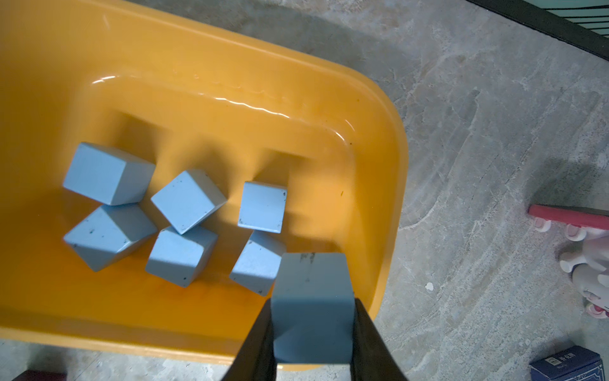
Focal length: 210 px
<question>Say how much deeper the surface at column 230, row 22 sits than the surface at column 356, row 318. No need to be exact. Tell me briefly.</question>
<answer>Just about 0.10 m.</answer>
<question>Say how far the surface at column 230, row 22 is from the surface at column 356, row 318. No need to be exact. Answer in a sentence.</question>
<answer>That's roughly 0.22 m.</answer>
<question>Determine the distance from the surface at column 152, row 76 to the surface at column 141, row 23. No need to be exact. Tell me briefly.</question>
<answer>~0.04 m</answer>
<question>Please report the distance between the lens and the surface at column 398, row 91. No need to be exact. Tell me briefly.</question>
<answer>Depth: 0.20 m.</answer>
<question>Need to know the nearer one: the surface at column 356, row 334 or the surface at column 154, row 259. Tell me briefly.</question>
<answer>the surface at column 356, row 334</answer>
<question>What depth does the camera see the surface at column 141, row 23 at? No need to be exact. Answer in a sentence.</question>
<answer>I'd say 0.13 m.</answer>
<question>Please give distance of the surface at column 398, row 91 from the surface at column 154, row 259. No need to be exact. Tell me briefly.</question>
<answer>Straight line: 0.23 m.</answer>
